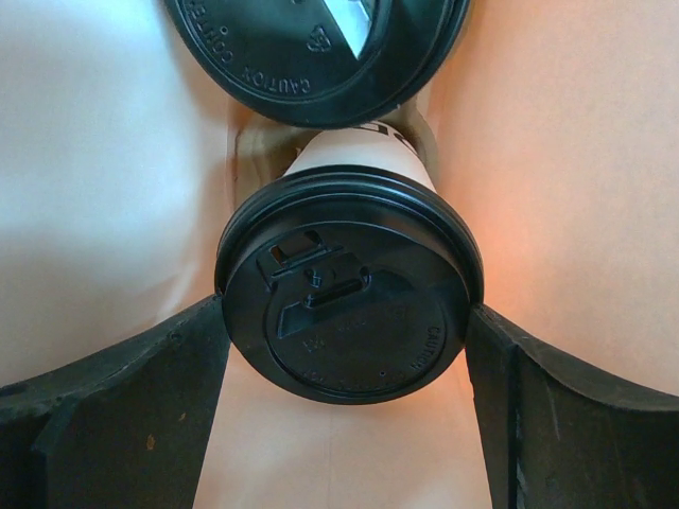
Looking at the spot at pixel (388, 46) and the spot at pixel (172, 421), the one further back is the spot at pixel (388, 46).
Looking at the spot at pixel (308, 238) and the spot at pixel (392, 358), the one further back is the spot at pixel (392, 358).
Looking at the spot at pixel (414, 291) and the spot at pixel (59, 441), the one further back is the spot at pixel (414, 291).
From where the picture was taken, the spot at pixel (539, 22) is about 6.9 in away.
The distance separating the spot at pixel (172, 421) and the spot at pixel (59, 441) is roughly 1.5 in.
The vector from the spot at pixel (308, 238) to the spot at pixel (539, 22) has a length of 5.2 in.
